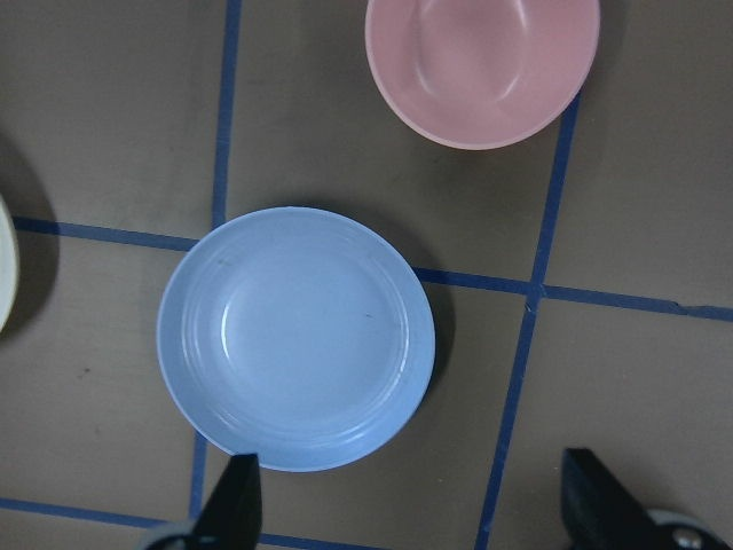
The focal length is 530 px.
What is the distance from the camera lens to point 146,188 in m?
0.39

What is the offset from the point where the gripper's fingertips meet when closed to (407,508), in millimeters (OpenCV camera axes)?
(17, 135, 276)

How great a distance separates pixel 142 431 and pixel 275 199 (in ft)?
0.72

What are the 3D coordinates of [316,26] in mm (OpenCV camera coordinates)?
(-39, -168, 363)

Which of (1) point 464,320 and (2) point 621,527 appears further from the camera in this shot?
(1) point 464,320

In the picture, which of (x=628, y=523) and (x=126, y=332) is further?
(x=126, y=332)

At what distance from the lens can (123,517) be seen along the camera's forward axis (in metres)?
0.44

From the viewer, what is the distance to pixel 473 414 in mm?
417

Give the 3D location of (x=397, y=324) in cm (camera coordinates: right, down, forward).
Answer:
(1.9, 4.0, 39.8)

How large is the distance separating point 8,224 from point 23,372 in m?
0.13

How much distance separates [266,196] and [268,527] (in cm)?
27.5

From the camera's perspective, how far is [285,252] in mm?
390

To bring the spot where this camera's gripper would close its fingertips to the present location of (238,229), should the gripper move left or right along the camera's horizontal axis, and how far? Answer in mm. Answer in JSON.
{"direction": "left", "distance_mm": 106}

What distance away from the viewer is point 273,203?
38.9 cm

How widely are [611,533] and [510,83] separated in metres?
0.30

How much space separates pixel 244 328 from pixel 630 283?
0.29 meters

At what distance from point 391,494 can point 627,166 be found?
0.31 metres

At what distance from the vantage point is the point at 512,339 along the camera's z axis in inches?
15.89

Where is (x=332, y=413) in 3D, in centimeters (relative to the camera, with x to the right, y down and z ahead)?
(-3.2, 11.1, 41.5)

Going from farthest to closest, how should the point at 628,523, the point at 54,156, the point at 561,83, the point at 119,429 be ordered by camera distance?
1. the point at 119,429
2. the point at 54,156
3. the point at 561,83
4. the point at 628,523

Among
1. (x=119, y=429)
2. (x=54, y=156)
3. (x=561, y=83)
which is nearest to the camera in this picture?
(x=561, y=83)

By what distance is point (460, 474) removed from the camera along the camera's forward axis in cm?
42.8

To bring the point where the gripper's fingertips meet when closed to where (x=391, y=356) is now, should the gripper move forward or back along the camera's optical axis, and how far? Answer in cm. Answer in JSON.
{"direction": "forward", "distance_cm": 24.5}

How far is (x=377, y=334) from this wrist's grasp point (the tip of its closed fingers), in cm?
24.3

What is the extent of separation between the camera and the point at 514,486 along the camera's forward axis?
1.406 feet

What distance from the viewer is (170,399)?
1.384 feet
